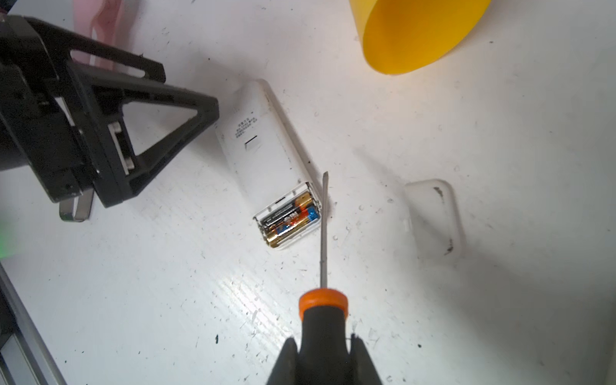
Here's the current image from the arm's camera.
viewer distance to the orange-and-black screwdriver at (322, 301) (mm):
88
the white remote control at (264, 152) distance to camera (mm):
208
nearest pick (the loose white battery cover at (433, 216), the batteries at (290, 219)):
loose white battery cover
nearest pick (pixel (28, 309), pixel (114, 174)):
pixel (114, 174)
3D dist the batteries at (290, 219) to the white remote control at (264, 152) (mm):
54
